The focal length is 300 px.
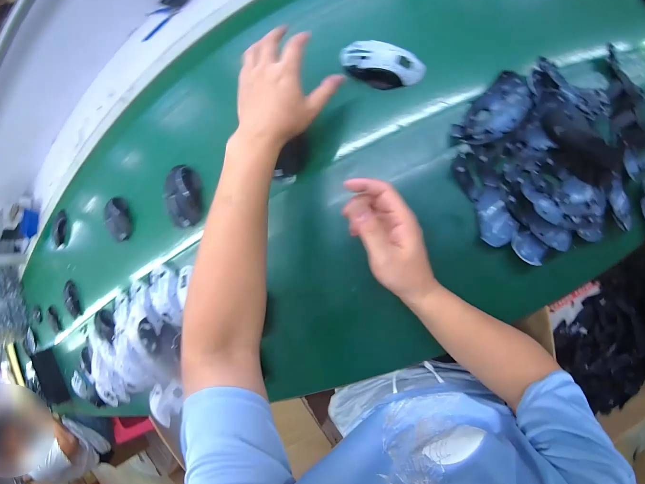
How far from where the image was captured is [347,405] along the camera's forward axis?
1.580 ft

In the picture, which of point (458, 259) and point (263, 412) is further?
point (458, 259)

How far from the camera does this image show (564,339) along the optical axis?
463mm

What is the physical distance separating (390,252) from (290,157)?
204 mm

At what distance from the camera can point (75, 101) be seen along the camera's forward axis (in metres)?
0.64

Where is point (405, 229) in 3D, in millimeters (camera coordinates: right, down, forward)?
(85, -13, 294)

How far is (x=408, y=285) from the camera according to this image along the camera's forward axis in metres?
0.30

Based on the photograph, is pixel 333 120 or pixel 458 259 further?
pixel 333 120

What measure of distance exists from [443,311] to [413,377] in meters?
0.17

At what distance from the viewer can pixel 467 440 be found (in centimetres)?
24.0

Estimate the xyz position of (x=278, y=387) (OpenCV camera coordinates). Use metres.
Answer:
(-0.069, 0.232, 0.426)

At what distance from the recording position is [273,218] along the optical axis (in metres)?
0.42

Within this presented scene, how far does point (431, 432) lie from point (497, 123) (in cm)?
41.0

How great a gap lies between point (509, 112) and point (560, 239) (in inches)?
6.81

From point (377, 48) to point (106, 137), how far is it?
25.86 inches

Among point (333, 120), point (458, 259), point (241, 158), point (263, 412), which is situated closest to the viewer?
point (263, 412)

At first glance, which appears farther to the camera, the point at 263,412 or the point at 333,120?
the point at 333,120

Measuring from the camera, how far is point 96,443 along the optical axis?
91.1 cm

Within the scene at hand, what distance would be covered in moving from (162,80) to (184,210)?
326 millimetres

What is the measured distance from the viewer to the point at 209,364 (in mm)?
250

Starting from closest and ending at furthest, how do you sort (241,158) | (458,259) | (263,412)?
(263,412), (241,158), (458,259)

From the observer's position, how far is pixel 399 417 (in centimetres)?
32.6

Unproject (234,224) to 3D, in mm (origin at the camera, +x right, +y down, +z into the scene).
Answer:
(-85, -18, 275)
